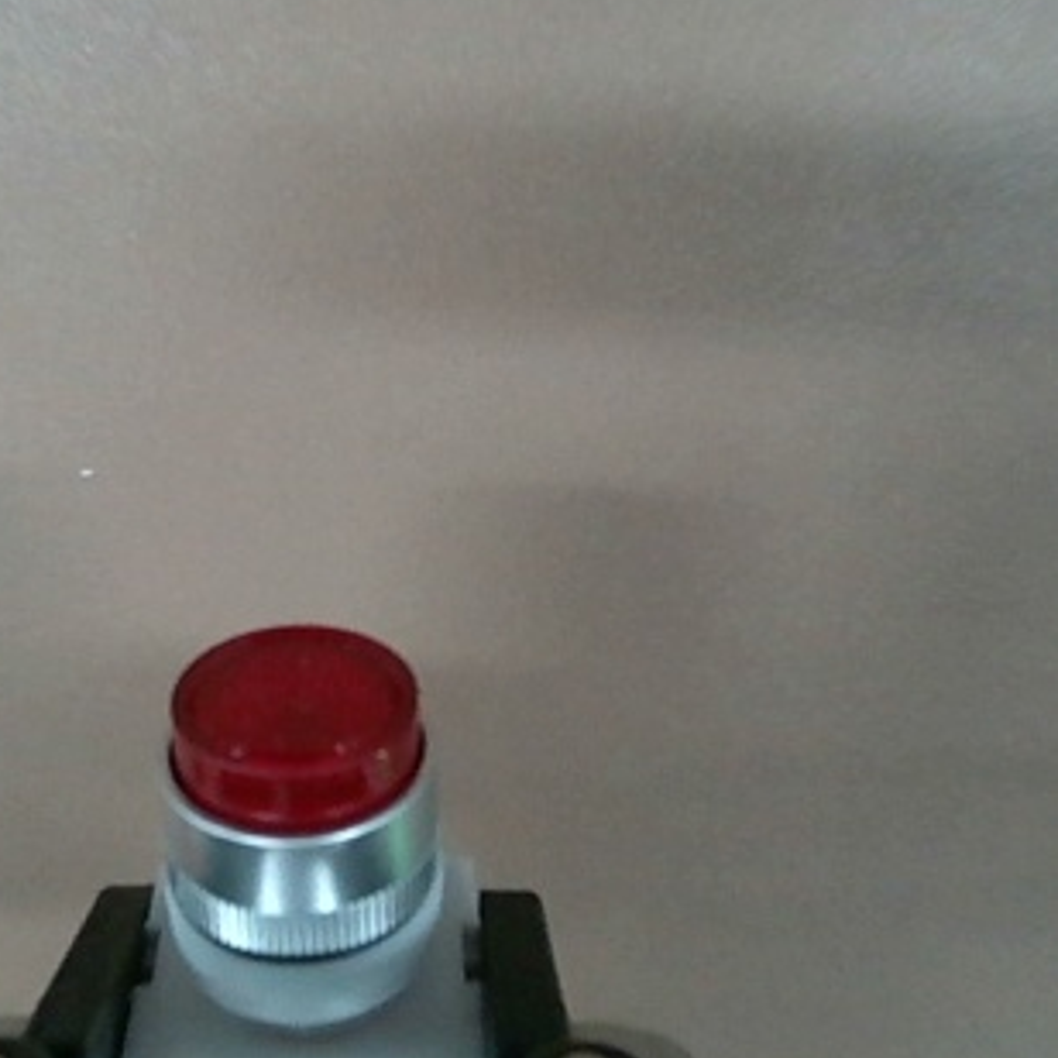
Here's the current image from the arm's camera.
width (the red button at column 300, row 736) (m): 0.023
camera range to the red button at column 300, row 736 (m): 0.122
